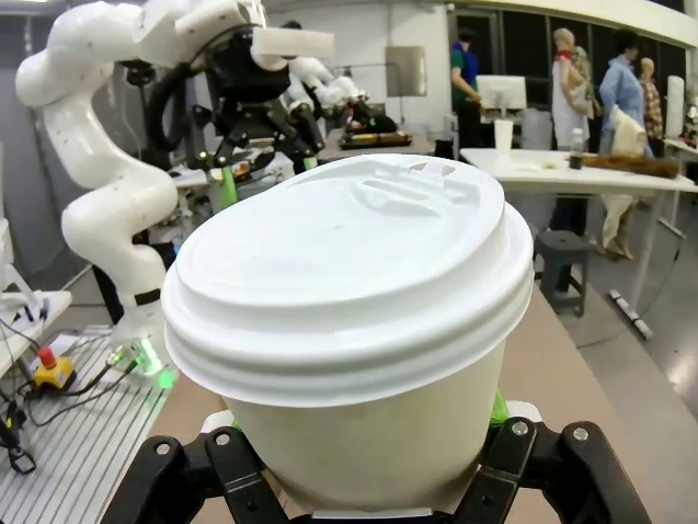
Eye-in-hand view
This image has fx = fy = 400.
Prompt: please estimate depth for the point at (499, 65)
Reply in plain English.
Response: Along the camera's viewing axis, the point at (499, 65) is 541.5 centimeters out.

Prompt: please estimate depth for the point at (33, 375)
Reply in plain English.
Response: Along the camera's viewing axis, the point at (33, 375) is 66.9 centimeters out.

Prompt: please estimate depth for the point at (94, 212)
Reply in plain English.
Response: Along the camera's viewing axis, the point at (94, 212) is 57.7 centimeters out.

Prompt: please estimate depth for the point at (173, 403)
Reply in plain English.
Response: Along the camera's viewing axis, the point at (173, 403) is 49.5 centimeters out.

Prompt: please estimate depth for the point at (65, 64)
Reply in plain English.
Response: Along the camera's viewing axis, the point at (65, 64) is 49.2 centimeters out.

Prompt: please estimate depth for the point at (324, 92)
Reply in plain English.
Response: Along the camera's viewing axis, the point at (324, 92) is 208.0 centimeters out.

